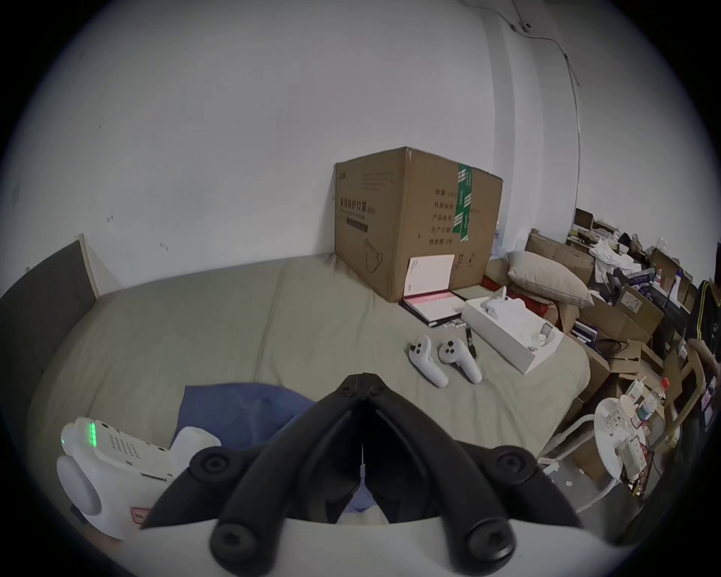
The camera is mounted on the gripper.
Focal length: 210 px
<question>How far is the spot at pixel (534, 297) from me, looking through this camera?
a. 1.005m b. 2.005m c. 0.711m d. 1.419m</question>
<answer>c</answer>
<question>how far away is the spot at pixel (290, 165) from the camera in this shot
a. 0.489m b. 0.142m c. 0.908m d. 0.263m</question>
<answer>c</answer>
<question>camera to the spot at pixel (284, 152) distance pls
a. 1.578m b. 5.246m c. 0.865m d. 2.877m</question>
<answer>c</answer>
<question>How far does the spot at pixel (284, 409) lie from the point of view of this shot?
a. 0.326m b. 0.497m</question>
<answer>a</answer>
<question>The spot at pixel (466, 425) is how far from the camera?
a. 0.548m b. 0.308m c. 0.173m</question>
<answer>b</answer>
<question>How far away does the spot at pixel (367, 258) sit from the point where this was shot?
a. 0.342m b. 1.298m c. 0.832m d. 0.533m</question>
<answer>c</answer>
